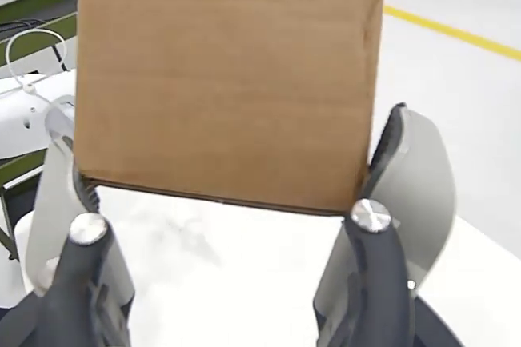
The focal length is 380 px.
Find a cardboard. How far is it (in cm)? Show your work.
Pixel: (230, 33)
Edge pixels: (78, 30), (377, 46)
Size in pixels = √((377 - 78)² + (46 - 30)²) = 299 px
Actual size ≈ 7.5 cm
Depth = focal length · actual size / size in pixels = 380 · 7.5 / 299 = 9.5 cm
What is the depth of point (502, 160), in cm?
127.4
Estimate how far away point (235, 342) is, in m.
0.481
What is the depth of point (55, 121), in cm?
52.0
